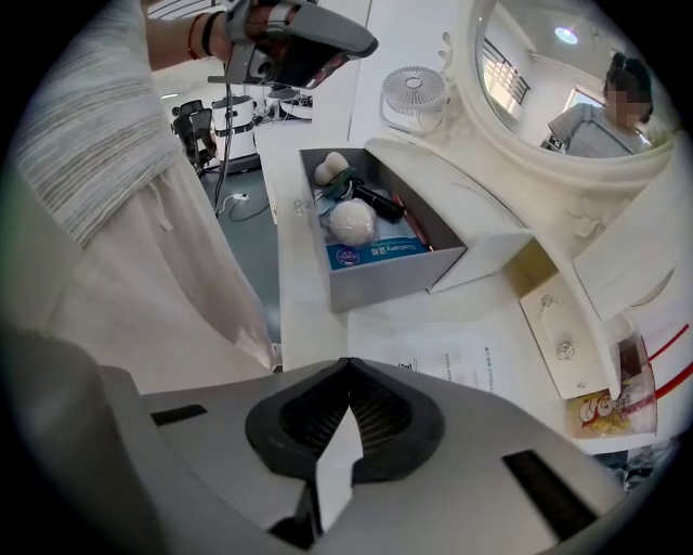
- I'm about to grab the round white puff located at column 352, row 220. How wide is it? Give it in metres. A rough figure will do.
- 0.04 metres
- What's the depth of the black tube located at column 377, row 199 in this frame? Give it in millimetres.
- 195 millimetres
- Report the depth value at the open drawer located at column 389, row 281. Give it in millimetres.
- 116 millimetres
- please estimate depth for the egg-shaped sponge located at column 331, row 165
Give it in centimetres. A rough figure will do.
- 21 centimetres
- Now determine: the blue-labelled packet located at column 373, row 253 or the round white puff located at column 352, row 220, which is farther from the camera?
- the blue-labelled packet
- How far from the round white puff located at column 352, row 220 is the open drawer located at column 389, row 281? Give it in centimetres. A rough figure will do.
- 6 centimetres
